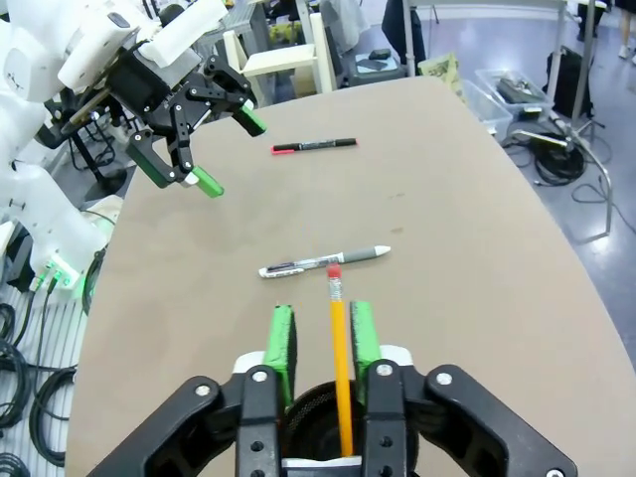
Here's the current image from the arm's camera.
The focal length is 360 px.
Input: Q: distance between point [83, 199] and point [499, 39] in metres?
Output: 3.91 m
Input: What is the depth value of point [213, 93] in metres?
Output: 0.33 m
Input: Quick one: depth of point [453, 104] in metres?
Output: 0.54 m
